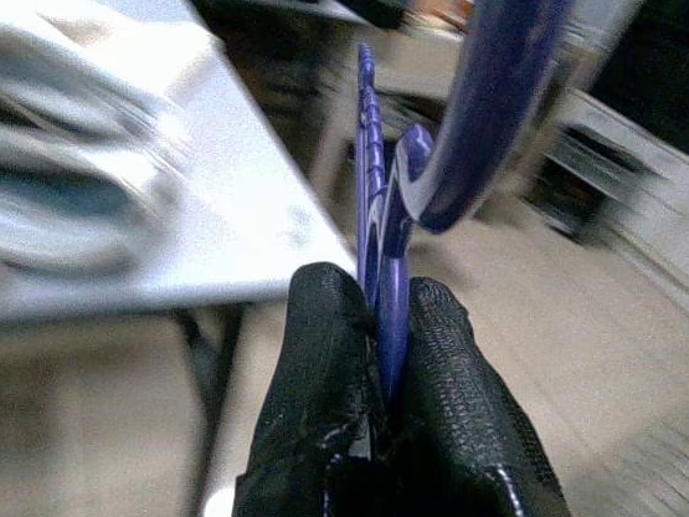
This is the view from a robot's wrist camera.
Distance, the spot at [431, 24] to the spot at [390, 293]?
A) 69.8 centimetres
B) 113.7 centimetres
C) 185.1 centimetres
B) 113.7 centimetres
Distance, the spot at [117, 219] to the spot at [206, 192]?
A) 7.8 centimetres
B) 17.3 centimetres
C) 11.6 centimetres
C) 11.6 centimetres
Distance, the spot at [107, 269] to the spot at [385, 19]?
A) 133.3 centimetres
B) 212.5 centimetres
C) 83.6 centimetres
C) 83.6 centimetres
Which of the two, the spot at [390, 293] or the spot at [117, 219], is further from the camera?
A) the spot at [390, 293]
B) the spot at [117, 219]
B) the spot at [117, 219]
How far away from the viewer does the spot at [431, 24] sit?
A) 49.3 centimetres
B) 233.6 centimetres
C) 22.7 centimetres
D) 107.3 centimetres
D) 107.3 centimetres
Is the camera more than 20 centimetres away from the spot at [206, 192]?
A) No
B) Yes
B) Yes
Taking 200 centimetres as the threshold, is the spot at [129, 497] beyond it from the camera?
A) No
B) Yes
A) No
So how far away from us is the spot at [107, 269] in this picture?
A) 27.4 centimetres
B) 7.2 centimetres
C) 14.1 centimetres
A) 27.4 centimetres
